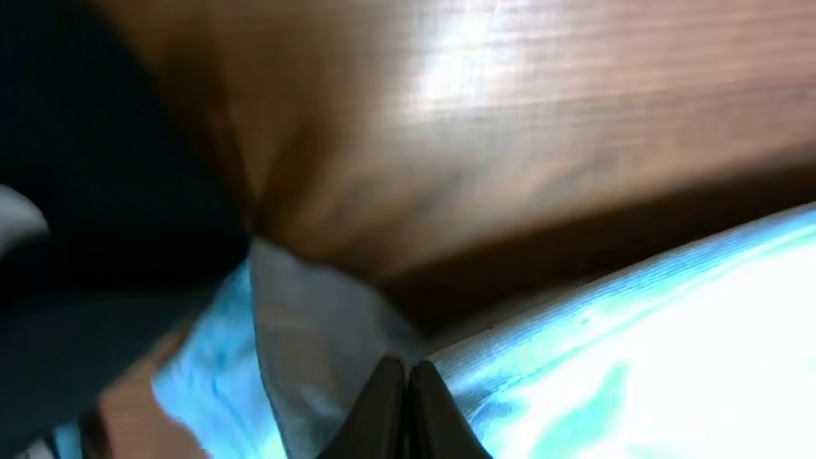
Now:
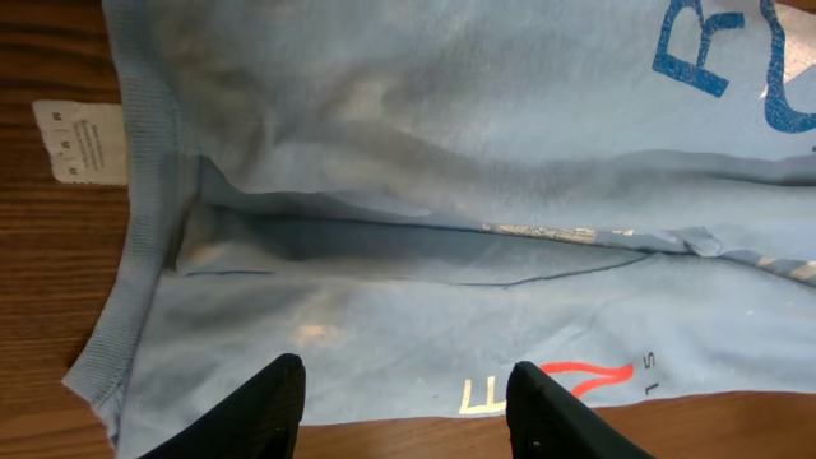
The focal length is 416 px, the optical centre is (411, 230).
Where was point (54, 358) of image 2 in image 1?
out of view
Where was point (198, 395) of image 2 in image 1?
out of view
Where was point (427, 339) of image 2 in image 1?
out of view
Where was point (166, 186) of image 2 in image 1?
out of view
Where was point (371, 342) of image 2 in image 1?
out of view
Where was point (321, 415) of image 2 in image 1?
out of view
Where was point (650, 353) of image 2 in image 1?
out of view
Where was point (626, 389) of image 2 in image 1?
out of view
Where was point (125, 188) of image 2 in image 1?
out of view
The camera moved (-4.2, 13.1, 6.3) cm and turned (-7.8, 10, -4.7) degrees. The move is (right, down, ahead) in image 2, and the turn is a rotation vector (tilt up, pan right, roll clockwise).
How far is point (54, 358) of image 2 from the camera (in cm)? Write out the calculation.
Same point in image 1: out of view, so can't triangulate
Depth ≈ 16.7 cm
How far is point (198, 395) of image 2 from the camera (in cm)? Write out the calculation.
Same point in image 1: out of view, so can't triangulate
Depth ≈ 18.2 cm
